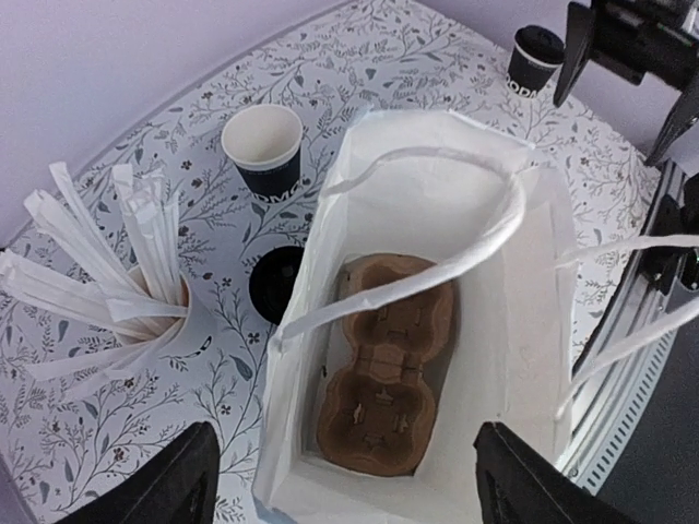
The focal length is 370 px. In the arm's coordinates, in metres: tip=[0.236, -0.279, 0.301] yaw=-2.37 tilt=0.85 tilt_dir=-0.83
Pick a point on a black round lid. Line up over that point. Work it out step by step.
Black round lid: at (273, 277)
Spot straight below the gripper: (337, 417)
Error right in the image ≈ -0.073 m
Error up in the image ≈ 0.152 m
Image right, in the arm's axes = (cos(yaw), sin(yaw)) = (cos(-2.37), sin(-2.37)) = (-0.717, -0.697)
Image up, in the arm's axes = (-sin(yaw), cos(yaw)) = (0.697, -0.717)
Move = error right × image right + error up × image up = -0.073 × (-0.717, -0.697) + 0.152 × (0.697, -0.717) = (0.158, -0.058) m
Target = tip + move = (0.236, -0.279) + (0.158, -0.058) = (0.394, -0.337) m
Distance to move = √(0.158² + (-0.058)²) = 0.168 m
Lined up to begin with (within 0.02 m)? 0.168 ≥ 0.02, so no
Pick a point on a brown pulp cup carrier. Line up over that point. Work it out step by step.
Brown pulp cup carrier: at (379, 408)
Spot straight below the gripper: (337, 417)
Error right in the image ≈ 0.044 m
Error up in the image ≈ 0.008 m
Image right, in the arm's axes = (cos(yaw), sin(yaw)) = (cos(-2.37), sin(-2.37)) = (-0.717, -0.697)
Image up, in the arm's axes = (-sin(yaw), cos(yaw)) = (0.697, -0.717)
Move = error right × image right + error up × image up = 0.044 × (-0.717, -0.697) + 0.008 × (0.697, -0.717) = (-0.026, -0.036) m
Target = tip + move = (0.236, -0.279) + (-0.026, -0.036) = (0.210, -0.315) m
Distance to move = √((-0.026)² + (-0.036)²) = 0.044 m
Lined up to begin with (within 0.02 m)? 0.044 ≥ 0.02, so no
